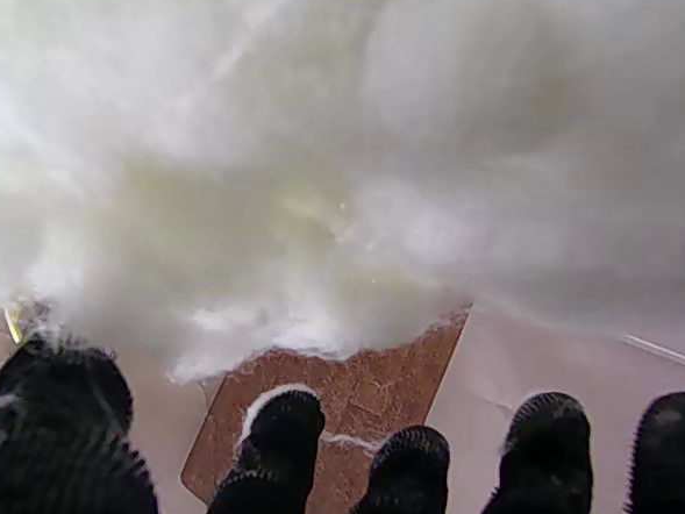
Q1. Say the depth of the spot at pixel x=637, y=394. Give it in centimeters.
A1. Approximately 43.5 centimeters.

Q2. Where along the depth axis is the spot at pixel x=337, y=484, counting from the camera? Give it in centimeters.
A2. Approximately 45.8 centimeters.

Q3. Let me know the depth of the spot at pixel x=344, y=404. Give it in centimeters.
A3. Approximately 47.3 centimeters.

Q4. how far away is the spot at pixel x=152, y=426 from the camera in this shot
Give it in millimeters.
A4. Approximately 509 millimeters.

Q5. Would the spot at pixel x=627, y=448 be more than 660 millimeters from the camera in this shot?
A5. No.

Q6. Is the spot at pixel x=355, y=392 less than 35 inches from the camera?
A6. Yes.

